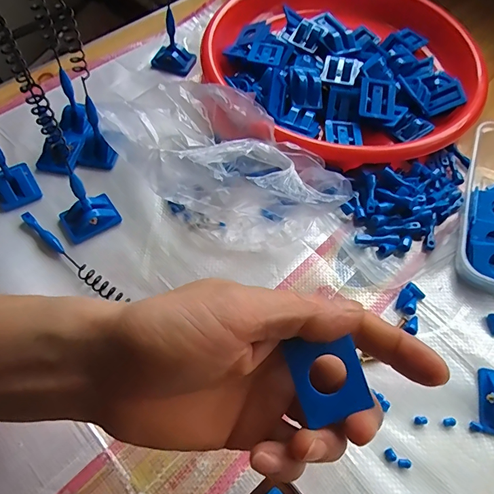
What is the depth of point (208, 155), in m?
0.311
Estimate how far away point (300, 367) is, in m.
0.179
